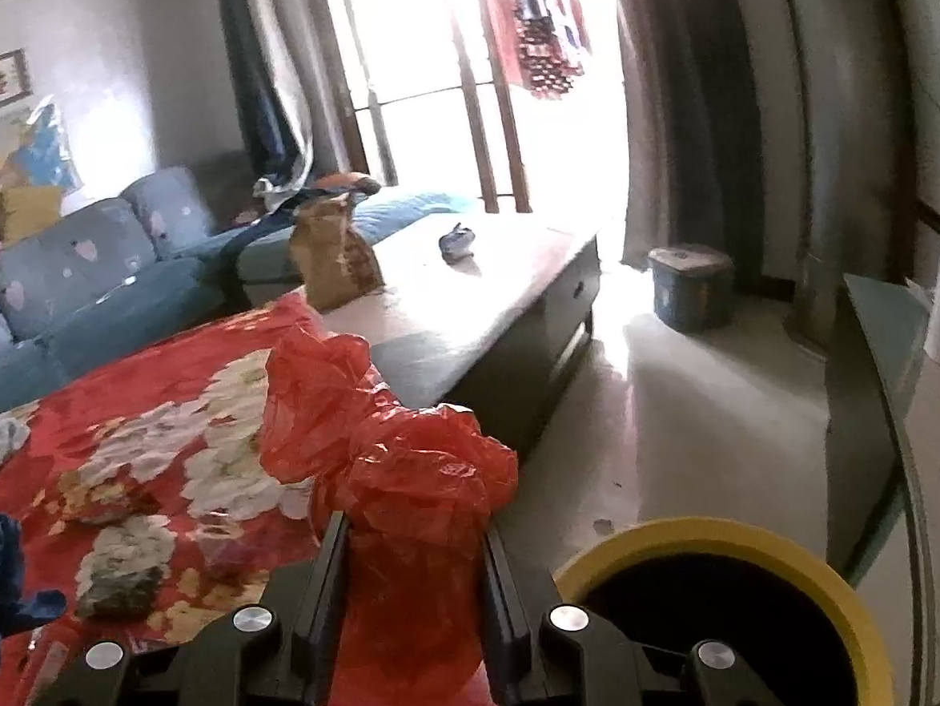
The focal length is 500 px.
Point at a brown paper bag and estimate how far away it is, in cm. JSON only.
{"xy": [339, 268], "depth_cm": 107.3}
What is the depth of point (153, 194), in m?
2.46
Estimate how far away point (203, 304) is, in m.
2.06
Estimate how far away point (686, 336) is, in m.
1.47
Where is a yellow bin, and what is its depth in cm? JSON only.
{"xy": [672, 582], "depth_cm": 31.0}
